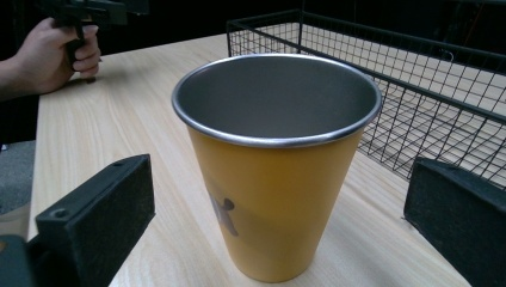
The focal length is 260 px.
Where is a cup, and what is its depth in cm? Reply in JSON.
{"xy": [275, 162], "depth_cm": 8.5}
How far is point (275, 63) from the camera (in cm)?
14.6
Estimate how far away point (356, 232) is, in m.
0.18
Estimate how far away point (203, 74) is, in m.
0.13
